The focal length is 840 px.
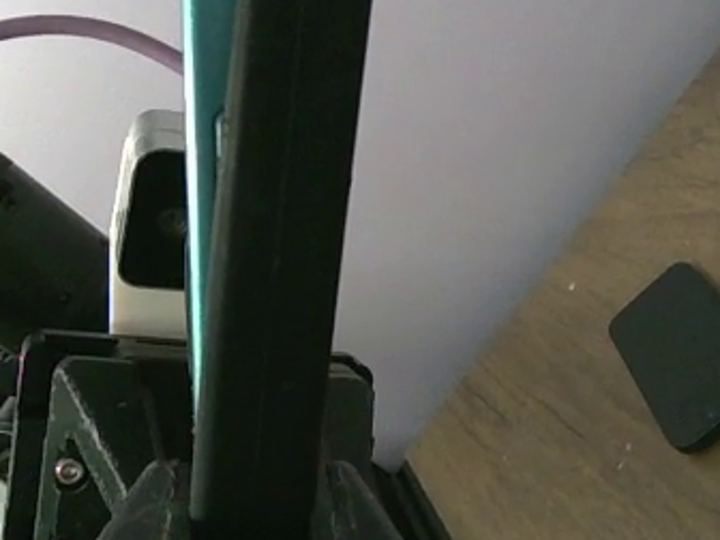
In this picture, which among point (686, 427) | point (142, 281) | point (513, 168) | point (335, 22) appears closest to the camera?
point (335, 22)

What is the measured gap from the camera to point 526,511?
59.1cm

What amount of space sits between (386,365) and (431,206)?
15.9cm

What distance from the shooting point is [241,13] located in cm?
6.8

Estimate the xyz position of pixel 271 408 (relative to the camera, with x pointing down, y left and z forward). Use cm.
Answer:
(1.3, 0.8, 7.7)

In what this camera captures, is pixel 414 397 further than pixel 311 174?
Yes

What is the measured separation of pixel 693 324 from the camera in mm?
552

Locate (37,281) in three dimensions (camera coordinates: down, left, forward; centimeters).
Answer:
(0.4, 11.0, 27.4)

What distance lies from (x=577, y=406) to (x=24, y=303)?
43.6 centimetres

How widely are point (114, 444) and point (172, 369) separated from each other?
0.03 m

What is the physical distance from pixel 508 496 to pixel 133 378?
462 millimetres

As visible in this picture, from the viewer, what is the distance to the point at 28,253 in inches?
10.69

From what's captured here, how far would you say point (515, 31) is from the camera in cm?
77.7

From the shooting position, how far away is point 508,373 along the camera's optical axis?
2.333 feet

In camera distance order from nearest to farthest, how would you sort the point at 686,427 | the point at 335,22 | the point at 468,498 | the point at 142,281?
the point at 335,22 → the point at 142,281 → the point at 686,427 → the point at 468,498

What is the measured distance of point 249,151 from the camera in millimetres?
70

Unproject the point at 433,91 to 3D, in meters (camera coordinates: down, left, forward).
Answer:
(-0.165, -0.066, 0.774)

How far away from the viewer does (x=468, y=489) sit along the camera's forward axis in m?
0.66

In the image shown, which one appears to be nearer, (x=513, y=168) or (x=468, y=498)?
(x=468, y=498)

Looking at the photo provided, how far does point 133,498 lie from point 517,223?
0.76 metres

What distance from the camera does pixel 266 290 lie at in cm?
7.4

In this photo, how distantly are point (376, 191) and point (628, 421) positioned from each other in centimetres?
31.8
